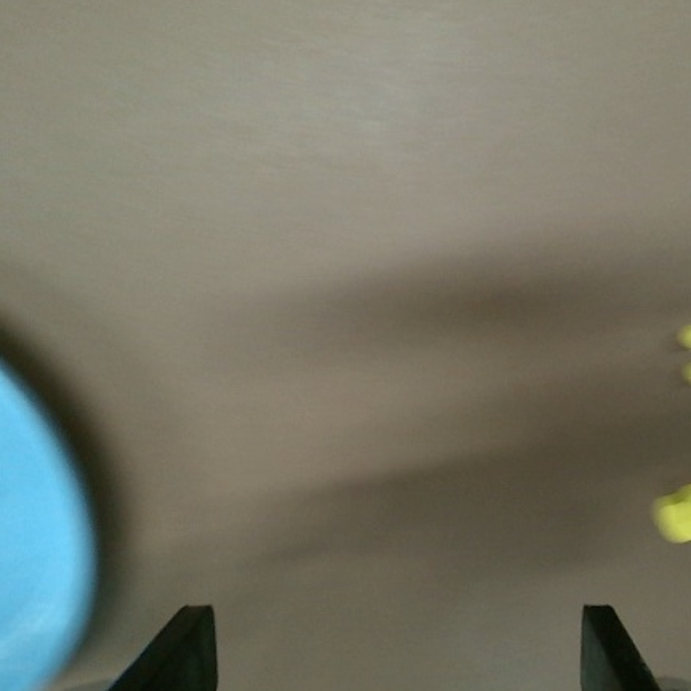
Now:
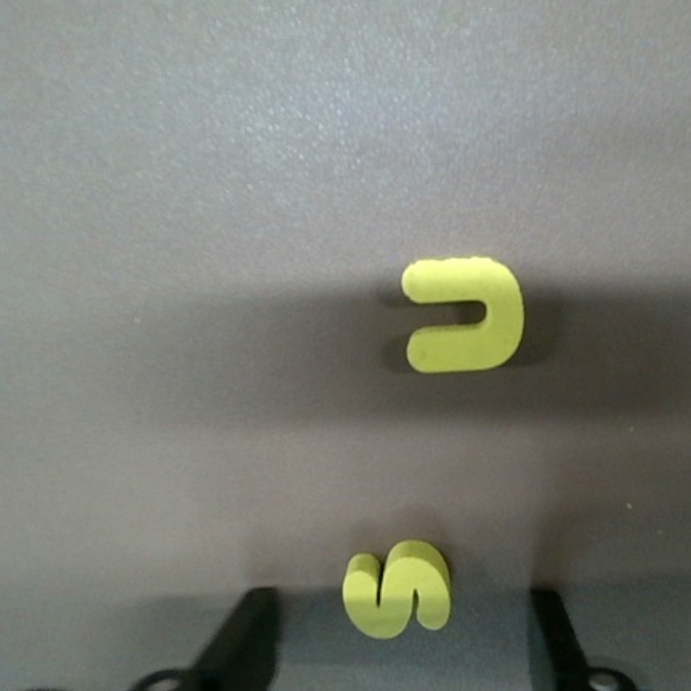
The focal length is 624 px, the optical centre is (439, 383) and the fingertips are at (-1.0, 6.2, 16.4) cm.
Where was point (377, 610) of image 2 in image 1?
[678, 527]
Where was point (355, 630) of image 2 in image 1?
[663, 540]
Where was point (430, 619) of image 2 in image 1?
out of view
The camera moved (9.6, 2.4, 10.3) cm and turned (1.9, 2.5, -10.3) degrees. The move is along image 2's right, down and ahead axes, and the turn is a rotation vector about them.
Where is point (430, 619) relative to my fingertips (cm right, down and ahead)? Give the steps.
Same point in image 1: out of view, so can't triangulate
Depth: about 14.5 cm
Right of the camera = (x - centre x) * depth / focal length = (430 - 439) * 14.5 / 624 = -0.2 cm
Down from the camera = (y - centre y) * depth / focal length = (619 - 383) * 14.5 / 624 = 5.5 cm
From the fingertips = (right, down, depth) - fingertips = (-0.2, 5.5, 14.5) - (-1.0, 6.2, 16.4) = (0.8, -0.7, -1.9) cm
Is that point where the fingertips would close? yes
